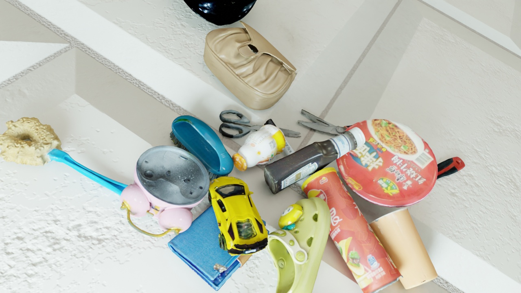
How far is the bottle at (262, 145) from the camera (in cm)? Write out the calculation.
Edges: (234, 165), (282, 132)
Actual size parallel to the image plane: about 10.9 cm
Apparent size = sqrt((282 - 234)^2 + (165 - 132)^2) = 58 px
Focal length: about 370 px
Depth = focal length * actual size / apparent size = 370 * 10.9 / 58 = 69.5 cm
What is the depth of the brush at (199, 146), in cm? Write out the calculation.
Edges: (175, 118), (230, 172)
Actual size parallel to the image plane: about 13.7 cm
Apparent size = sqrt((230 - 175)^2 + (172 - 118)^2) = 77 px
Depth = focal length * actual size / apparent size = 370 * 13.7 / 77 = 65.8 cm
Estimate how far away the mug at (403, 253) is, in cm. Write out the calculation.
Edges: (387, 214), (420, 285)
Actual size parallel to the image plane: about 13.7 cm
Apparent size = sqrt((420 - 387)^2 + (285 - 214)^2) = 78 px
Depth = focal length * actual size / apparent size = 370 * 13.7 / 78 = 65.0 cm
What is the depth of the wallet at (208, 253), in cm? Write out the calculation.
Edges: (179, 233), (223, 284)
Actual size parallel to the image plane: about 10.6 cm
Apparent size = sqrt((223 - 179)^2 + (284 - 233)^2) = 67 px
Depth = focal length * actual size / apparent size = 370 * 10.6 / 67 = 58.5 cm
